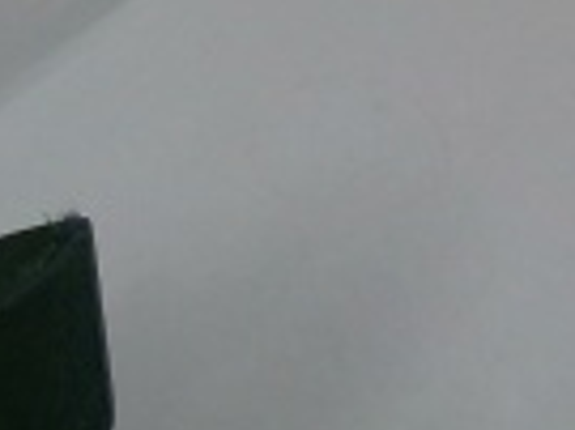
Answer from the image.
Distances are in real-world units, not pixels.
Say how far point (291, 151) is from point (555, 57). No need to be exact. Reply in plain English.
My estimate is 67 mm.
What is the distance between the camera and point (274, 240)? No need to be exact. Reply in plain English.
177 mm or so.
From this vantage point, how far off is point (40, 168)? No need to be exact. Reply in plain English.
Somewhere near 189 mm.
